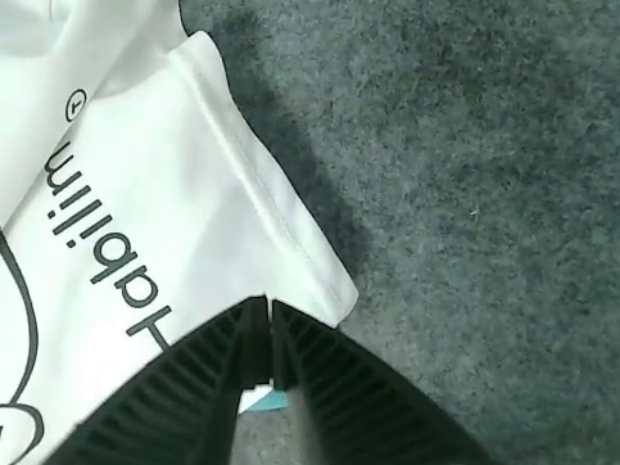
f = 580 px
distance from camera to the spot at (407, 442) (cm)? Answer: Depth: 8.4 cm.
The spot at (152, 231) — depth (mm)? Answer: Looks like 201 mm.
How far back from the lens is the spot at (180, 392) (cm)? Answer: The spot at (180, 392) sits about 9.5 cm away.
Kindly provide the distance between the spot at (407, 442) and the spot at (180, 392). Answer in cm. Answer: The distance is about 3.7 cm.
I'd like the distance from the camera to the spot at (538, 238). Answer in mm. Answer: Around 252 mm.
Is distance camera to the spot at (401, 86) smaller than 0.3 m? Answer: yes
